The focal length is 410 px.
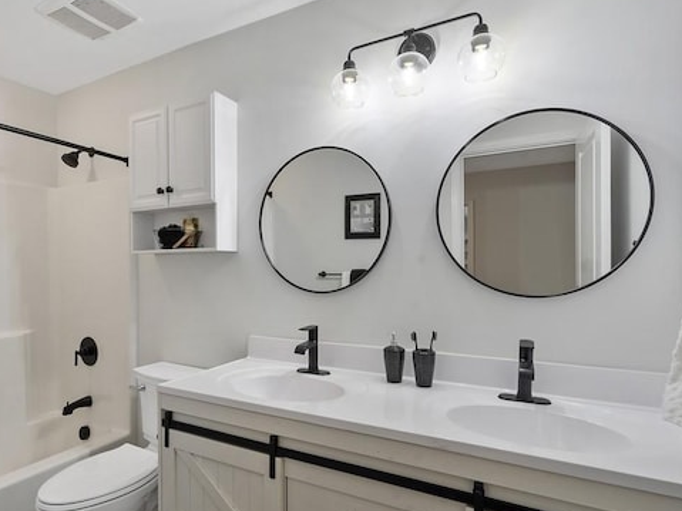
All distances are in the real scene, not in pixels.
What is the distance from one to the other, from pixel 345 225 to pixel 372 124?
0.43 m

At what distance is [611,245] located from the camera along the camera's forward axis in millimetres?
1394

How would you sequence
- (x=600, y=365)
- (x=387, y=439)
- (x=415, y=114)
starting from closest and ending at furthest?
(x=387, y=439) < (x=600, y=365) < (x=415, y=114)

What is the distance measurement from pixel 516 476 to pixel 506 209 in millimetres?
894

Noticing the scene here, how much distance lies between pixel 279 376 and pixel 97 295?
4.68 ft

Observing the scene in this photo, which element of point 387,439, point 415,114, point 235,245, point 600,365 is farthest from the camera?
point 235,245

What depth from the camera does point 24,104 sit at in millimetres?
2460

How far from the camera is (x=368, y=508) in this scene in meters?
1.08

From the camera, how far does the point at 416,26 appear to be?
1.66 meters

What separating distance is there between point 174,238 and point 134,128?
2.01 feet

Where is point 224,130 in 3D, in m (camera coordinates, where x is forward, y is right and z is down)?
(1.88, -0.55, -0.59)

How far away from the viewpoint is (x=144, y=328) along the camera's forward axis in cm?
220

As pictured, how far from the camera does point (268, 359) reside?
1817 mm

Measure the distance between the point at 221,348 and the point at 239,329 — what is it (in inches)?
6.2

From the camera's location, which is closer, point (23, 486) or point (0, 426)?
point (23, 486)

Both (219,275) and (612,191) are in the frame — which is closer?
(612,191)

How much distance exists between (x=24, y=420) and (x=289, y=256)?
6.38ft

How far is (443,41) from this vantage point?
1.61 m

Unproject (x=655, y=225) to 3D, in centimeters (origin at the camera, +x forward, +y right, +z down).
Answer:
(136, 95, -9)

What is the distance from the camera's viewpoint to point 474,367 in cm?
149

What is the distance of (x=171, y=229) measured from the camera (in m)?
1.95

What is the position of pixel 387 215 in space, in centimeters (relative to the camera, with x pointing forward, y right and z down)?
(167, 18, -16)
